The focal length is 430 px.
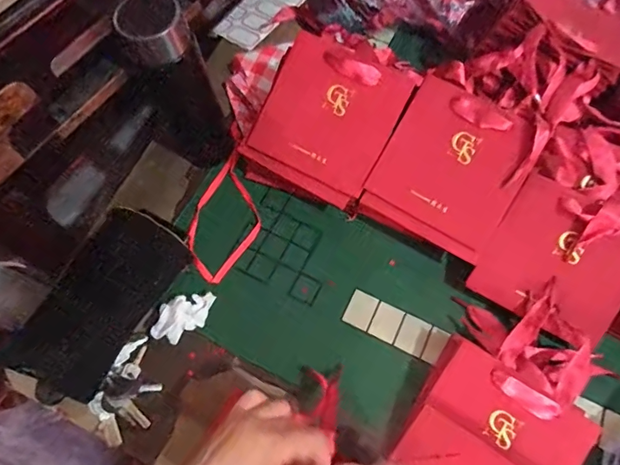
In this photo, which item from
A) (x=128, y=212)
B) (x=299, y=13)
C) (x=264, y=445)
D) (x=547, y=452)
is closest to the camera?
(x=264, y=445)

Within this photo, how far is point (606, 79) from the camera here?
0.475m

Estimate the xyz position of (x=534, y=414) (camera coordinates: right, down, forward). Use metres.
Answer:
(0.207, 0.168, 0.396)

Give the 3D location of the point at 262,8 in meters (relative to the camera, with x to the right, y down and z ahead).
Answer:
(-0.073, -0.342, 0.656)

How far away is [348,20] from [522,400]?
0.532m

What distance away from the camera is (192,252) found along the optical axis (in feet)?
1.593

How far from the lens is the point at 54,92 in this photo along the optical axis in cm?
37.2

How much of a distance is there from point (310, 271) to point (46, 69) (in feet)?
1.037

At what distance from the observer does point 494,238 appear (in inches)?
18.07

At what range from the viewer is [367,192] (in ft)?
1.556

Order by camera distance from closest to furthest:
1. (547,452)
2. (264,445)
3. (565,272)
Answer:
1. (264,445)
2. (547,452)
3. (565,272)

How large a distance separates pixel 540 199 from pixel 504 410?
214mm

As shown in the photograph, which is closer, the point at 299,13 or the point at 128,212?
the point at 128,212

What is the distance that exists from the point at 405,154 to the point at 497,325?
206mm

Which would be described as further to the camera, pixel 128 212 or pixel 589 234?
pixel 128 212

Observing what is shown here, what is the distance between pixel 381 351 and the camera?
46.3 centimetres

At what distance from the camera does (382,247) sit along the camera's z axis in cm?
50.0

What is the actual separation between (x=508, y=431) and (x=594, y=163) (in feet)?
0.943

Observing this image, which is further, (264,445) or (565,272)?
(565,272)

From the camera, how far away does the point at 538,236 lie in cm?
44.9

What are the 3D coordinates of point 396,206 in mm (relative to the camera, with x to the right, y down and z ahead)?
(95, -29, 474)

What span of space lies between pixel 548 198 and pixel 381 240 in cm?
17.9

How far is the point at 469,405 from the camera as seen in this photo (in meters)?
0.403
